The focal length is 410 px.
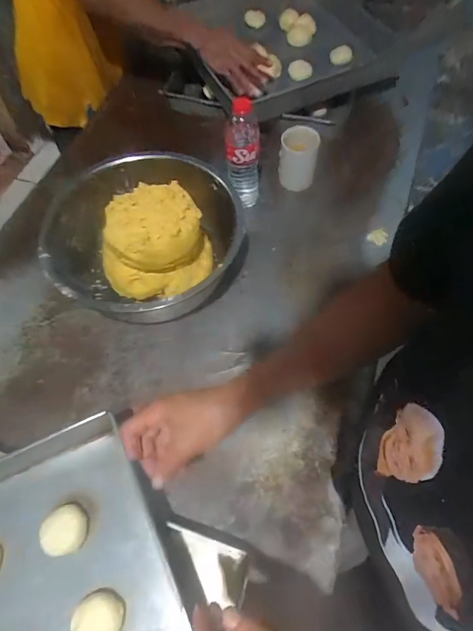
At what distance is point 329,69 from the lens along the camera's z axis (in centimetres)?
99.9

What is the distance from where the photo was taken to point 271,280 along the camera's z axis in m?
0.81

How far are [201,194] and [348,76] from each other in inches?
22.57

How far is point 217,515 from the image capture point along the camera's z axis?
59.0 centimetres

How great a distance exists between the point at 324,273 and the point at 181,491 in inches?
18.90

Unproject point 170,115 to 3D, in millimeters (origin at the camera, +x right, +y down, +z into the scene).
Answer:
(-170, -517, 1052)

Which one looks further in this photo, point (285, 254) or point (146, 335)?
point (285, 254)

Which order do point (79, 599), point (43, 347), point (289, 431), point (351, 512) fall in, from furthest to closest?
point (43, 347) > point (289, 431) > point (351, 512) > point (79, 599)

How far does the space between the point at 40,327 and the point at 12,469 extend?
0.28 metres

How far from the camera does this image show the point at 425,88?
117.2cm

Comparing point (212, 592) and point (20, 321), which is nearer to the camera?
point (212, 592)

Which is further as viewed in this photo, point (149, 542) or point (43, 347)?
point (43, 347)

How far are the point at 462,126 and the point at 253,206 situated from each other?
2.800 feet

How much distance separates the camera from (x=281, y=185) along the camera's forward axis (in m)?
0.88

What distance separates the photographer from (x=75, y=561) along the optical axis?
534 mm

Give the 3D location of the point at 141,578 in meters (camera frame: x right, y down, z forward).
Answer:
(-0.121, 0.334, 0.517)

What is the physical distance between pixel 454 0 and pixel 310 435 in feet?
4.01

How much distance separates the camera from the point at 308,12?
1089mm

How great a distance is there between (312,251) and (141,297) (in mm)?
355

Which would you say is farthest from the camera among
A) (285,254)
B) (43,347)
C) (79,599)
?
(285,254)

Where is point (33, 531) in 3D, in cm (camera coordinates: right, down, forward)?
(-27.2, 29.0, 54.7)

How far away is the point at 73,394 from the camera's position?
0.69 metres

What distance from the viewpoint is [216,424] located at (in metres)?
0.43
